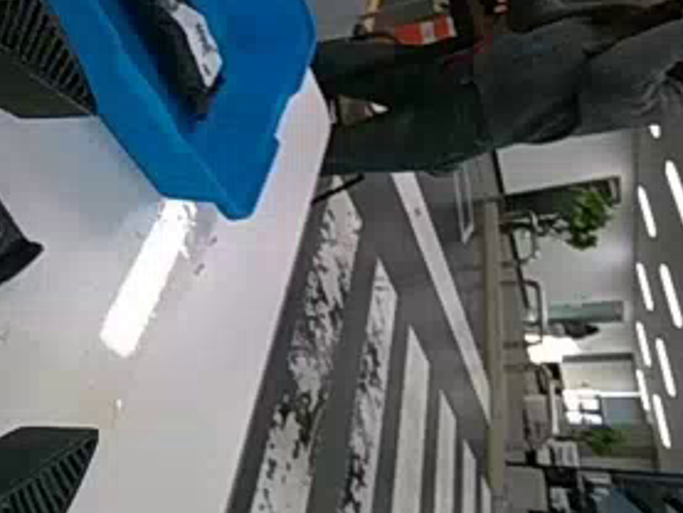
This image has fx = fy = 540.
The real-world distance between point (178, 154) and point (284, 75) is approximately 0.23 meters.
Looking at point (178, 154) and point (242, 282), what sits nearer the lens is point (178, 154).
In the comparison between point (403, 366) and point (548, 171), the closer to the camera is point (403, 366).
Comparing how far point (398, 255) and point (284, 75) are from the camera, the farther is point (398, 255).
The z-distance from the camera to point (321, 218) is 2.71 meters.
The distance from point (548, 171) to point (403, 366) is 6.79 meters.
